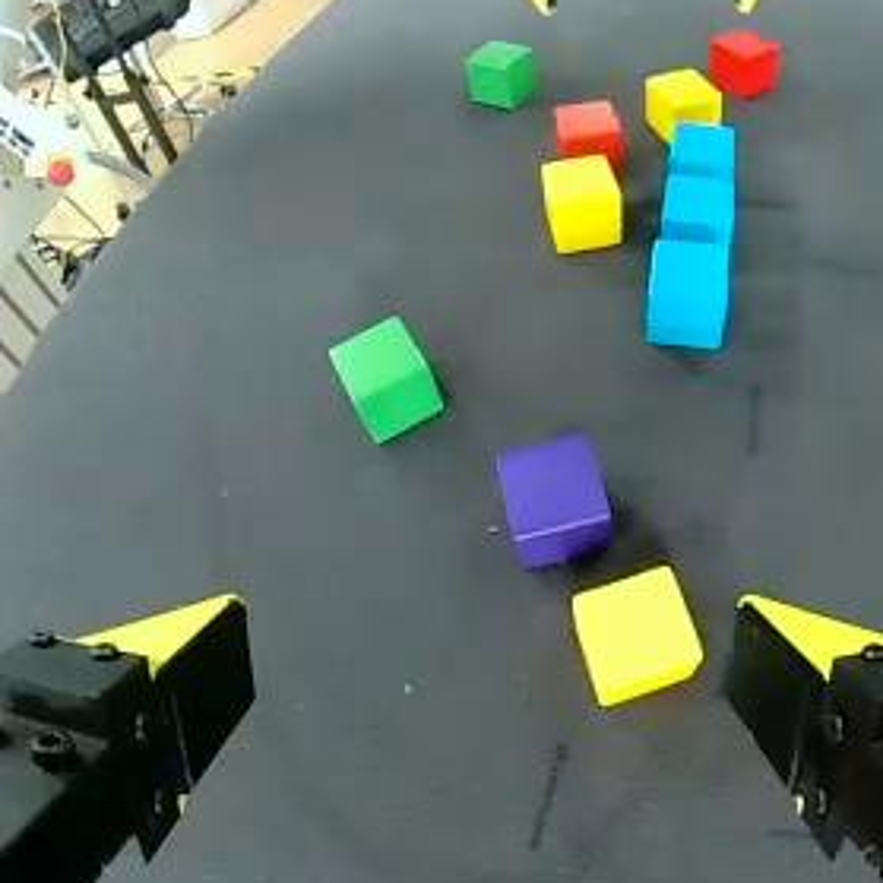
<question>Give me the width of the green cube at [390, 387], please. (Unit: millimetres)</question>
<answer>It's about 29 millimetres across.</answer>
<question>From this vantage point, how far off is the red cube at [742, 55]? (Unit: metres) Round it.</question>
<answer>Its depth is about 0.34 metres.</answer>
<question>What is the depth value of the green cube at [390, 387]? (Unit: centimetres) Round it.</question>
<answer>24 centimetres, roughly.</answer>
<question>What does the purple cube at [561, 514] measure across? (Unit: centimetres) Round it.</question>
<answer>About 3 centimetres.</answer>
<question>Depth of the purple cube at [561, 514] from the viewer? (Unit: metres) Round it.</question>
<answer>Approximately 0.20 metres.</answer>
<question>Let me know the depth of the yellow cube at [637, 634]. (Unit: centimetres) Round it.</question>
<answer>The camera is 17 centimetres from the yellow cube at [637, 634].</answer>
